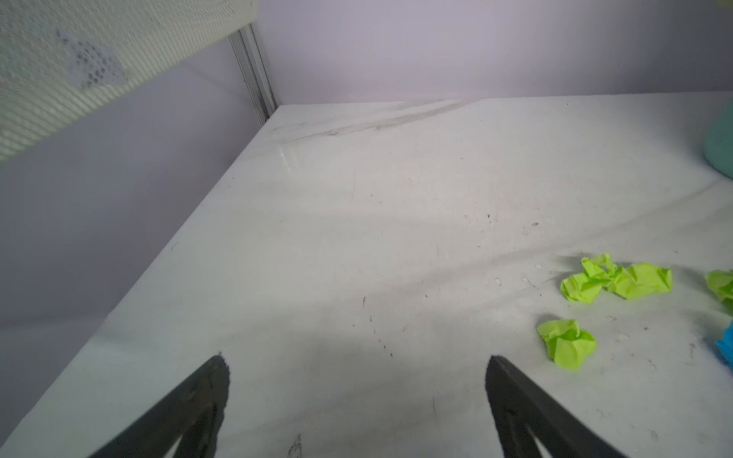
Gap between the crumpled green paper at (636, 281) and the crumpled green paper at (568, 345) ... 2.4 cm
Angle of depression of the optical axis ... 47 deg
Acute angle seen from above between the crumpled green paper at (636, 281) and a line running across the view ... 5 deg
